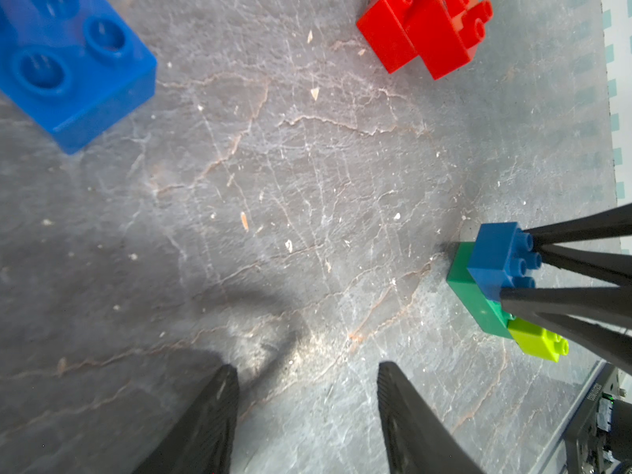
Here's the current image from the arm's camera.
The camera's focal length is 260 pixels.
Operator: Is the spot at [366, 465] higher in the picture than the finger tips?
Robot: no
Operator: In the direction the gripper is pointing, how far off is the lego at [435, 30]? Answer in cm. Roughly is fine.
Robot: 9
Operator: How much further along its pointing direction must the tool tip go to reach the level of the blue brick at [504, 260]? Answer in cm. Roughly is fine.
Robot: 6
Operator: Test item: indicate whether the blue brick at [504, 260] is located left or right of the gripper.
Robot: right
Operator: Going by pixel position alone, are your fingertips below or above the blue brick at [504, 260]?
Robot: below
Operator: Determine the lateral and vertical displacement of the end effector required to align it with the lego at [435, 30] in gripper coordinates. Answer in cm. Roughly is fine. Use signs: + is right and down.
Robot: 6, -11
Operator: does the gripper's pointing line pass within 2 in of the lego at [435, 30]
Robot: no
